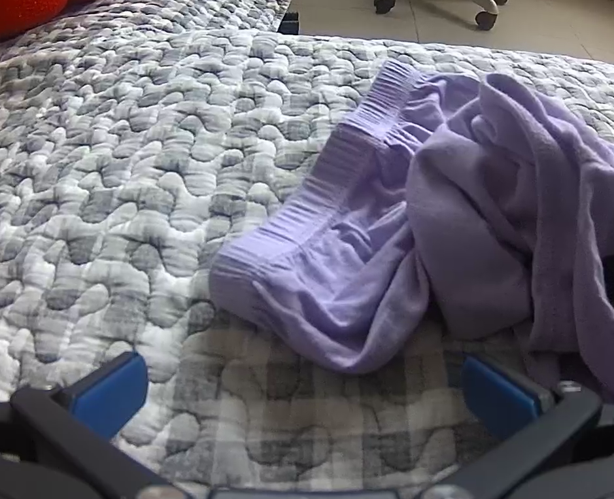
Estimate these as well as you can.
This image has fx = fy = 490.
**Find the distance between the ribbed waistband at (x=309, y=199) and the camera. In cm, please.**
Around 22.6 cm

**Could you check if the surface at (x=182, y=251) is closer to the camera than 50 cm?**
Yes

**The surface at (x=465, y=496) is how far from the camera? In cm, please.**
Around 6.5 cm

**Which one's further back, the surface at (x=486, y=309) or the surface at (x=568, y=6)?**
The surface at (x=568, y=6)

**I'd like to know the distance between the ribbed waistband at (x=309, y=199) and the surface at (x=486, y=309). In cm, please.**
Around 9.6 cm

